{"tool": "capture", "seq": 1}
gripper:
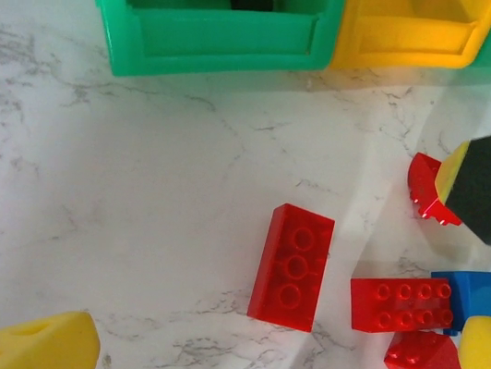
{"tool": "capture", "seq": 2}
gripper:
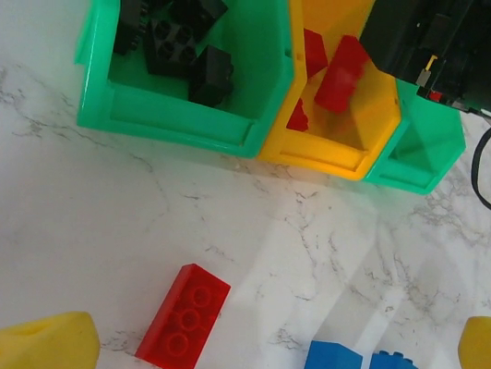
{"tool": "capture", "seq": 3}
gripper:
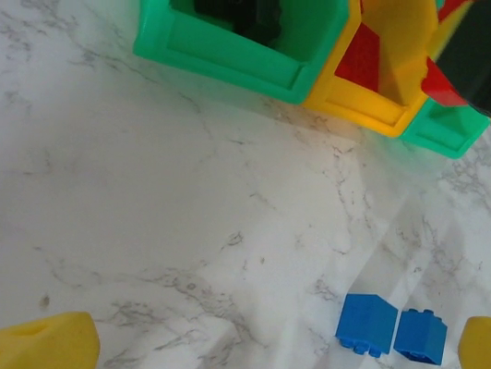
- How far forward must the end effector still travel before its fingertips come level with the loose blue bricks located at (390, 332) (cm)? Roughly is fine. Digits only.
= 14
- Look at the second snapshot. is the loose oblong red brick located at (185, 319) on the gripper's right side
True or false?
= false
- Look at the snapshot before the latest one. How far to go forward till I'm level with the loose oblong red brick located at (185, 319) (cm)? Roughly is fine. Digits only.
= 10
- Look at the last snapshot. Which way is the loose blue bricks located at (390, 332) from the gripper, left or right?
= right
